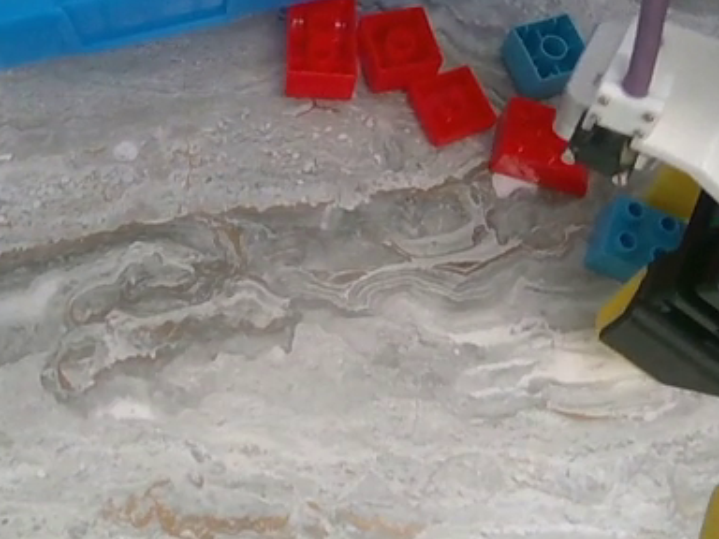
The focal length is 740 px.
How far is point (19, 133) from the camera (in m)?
0.329
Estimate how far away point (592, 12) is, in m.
0.391
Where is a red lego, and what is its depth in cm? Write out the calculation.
Position in the image: (322, 45)
Edges: (321, 97), (324, 0)
Span in pixels = sqrt((324 - 321)^2 + (97 - 0)^2) = 97 px
Actual span: about 4.6 cm
Distance from the camera = focal length * actual span / span in pixels = 740 * 4.6 / 97 = 35.1 cm
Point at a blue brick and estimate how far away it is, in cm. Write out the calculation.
Position in the image: (630, 236)
Edges: (620, 281), (647, 205)
Span in pixels = sqrt((647 - 620)^2 + (281 - 205)^2) = 81 px
Actual span: about 3.6 cm
Distance from the camera = focal length * actual span / span in pixels = 740 * 3.6 / 81 = 32.9 cm
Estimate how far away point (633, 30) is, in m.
0.233
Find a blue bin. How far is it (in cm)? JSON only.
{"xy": [19, 12], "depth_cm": 28.8}
